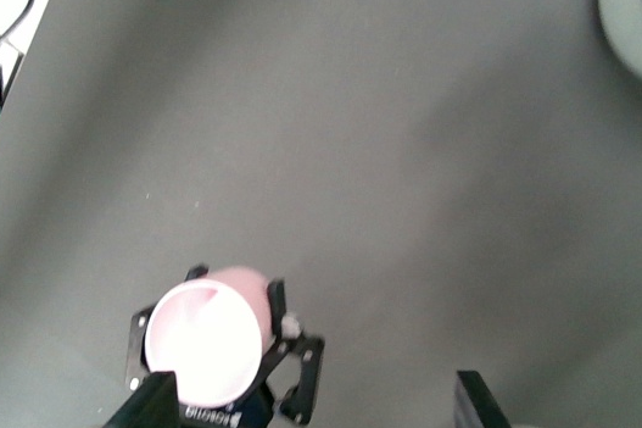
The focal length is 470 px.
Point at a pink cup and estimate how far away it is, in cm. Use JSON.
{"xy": [208, 334], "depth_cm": 32.7}
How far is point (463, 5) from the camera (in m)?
0.522
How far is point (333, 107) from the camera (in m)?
0.594
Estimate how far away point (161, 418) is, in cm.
13.9
